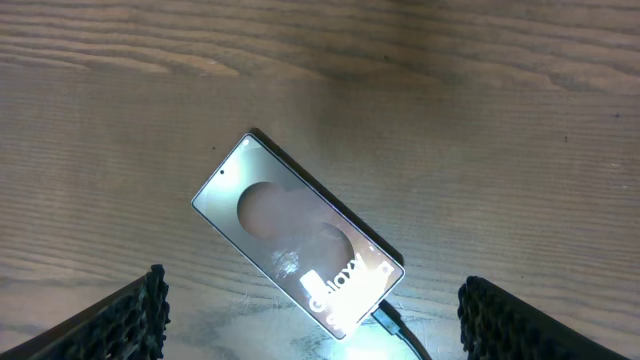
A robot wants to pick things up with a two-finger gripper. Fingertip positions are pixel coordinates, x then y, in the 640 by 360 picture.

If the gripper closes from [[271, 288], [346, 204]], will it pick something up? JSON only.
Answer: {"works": true}

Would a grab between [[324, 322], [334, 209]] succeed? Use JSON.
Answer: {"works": false, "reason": "too_narrow"}

